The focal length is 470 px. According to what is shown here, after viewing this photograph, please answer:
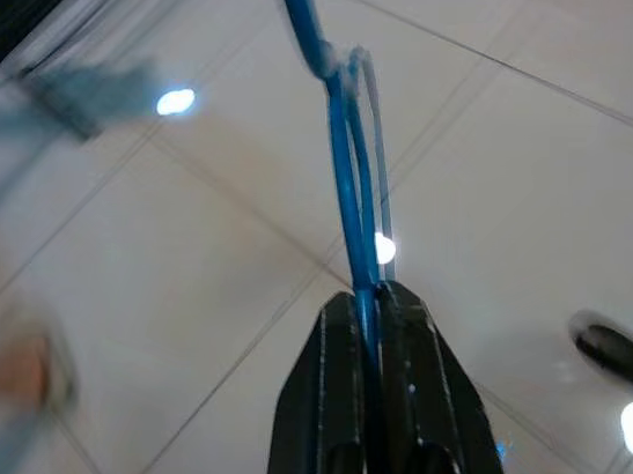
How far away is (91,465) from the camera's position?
83.0 cm

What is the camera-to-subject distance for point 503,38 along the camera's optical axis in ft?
3.059

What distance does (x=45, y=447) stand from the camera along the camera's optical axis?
2.818 ft

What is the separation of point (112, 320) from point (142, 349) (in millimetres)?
90

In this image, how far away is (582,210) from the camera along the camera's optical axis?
0.793 m

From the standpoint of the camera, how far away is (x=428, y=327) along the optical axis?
0.083 m

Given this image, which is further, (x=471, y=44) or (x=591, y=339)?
(x=471, y=44)

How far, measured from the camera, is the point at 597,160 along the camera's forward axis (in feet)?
2.672

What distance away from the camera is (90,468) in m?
0.829

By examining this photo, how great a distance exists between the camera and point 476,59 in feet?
3.051

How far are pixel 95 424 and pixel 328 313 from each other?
916mm

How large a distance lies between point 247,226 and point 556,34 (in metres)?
0.707

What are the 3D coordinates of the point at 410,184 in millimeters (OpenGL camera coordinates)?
(174, 97, -870)

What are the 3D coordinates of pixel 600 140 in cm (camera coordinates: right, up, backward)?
(50.5, 17.2, -82.5)

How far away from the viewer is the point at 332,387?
73 mm

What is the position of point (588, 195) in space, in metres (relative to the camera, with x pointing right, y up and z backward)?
(0.469, 0.071, -0.799)

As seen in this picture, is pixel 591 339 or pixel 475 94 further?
pixel 475 94

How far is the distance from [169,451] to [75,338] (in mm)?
293

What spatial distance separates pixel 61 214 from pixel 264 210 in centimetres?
46.8

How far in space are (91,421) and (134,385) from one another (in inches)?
3.88
